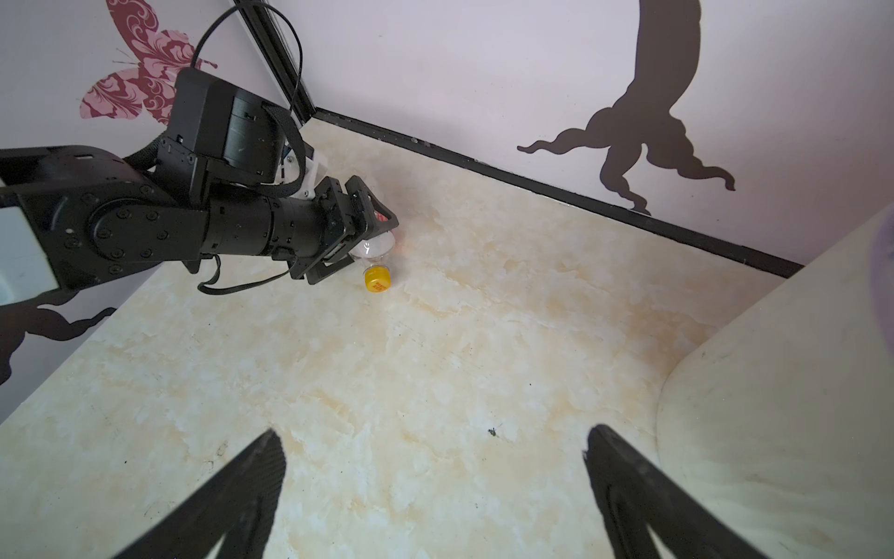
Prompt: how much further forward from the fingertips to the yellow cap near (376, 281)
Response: About 10.8 in along the axis.

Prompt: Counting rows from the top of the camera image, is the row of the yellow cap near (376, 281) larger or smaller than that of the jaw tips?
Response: The row number is smaller for the yellow cap near (376, 281).

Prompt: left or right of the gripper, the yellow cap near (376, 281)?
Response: Going by the photo, left.

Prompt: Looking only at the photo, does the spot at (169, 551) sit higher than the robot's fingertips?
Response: No.

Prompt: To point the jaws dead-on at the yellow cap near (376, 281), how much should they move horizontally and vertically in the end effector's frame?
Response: You'd move 3.0 in left and 3.8 in down.

